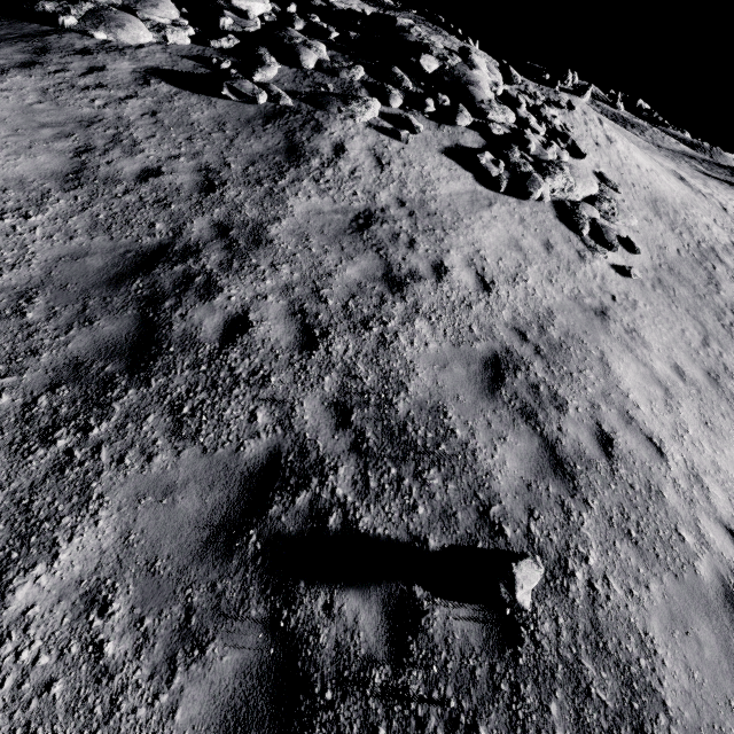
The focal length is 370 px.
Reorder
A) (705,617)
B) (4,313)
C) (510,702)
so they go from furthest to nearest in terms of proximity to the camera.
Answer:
(4,313) > (705,617) > (510,702)

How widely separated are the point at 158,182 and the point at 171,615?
23.1 ft

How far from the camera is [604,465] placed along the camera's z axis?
17.6 feet

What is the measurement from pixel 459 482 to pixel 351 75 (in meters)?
12.0

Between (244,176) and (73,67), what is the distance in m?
5.04

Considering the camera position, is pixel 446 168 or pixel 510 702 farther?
pixel 446 168

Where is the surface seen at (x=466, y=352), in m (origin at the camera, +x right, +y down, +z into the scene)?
(1.68, -0.24, 6.23)

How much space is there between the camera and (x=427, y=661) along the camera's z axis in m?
3.41

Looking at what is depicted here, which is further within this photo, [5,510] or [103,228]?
[103,228]

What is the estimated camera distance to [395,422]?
495cm

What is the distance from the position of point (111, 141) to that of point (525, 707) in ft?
34.9

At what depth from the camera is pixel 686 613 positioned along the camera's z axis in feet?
13.8

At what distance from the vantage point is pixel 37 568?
3150 millimetres

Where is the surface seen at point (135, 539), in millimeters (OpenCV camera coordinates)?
(-2197, 1641, 3488)

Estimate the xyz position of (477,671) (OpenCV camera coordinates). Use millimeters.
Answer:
(1035, 2847, 3432)

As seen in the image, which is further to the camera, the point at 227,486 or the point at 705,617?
the point at 705,617

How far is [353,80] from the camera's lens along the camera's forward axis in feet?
35.7

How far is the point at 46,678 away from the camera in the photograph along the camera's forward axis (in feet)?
9.06

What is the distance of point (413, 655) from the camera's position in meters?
3.41

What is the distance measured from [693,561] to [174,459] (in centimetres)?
647

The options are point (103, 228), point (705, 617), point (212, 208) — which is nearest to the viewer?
point (705, 617)

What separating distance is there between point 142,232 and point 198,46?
8056 mm

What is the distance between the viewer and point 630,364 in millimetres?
7473
